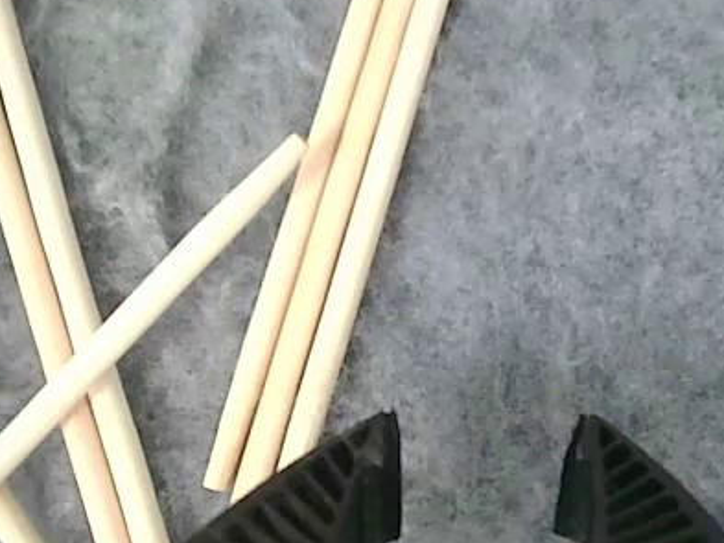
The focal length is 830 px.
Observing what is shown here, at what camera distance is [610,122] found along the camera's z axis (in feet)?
0.46

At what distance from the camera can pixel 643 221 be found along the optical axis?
136 mm

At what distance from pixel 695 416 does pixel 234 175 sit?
0.09 meters

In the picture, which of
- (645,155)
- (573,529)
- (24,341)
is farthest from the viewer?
(24,341)

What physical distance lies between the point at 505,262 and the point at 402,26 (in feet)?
0.15

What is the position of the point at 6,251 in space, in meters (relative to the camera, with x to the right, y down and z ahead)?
(-0.064, -0.003, 0.162)

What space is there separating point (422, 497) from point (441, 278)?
0.04m

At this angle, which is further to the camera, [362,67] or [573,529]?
[362,67]

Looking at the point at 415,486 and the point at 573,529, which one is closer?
the point at 573,529

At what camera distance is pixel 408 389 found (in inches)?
5.55

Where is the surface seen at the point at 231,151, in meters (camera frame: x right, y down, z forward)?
(-0.023, -0.021, 0.154)

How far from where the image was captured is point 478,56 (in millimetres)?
146

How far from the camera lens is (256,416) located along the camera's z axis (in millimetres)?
144

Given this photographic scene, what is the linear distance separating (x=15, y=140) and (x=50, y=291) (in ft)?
0.09

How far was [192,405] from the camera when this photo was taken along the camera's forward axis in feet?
0.49

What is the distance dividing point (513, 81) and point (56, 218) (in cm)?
8.4

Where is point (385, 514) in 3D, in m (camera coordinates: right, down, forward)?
(0.003, 0.034, 0.115)

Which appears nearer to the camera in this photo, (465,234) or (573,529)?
(573,529)

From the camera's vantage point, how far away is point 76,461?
0.481 ft

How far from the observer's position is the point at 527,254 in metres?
0.14

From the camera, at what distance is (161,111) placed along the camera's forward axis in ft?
0.52

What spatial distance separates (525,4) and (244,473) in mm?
94

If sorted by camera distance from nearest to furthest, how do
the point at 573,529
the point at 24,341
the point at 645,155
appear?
the point at 573,529
the point at 645,155
the point at 24,341
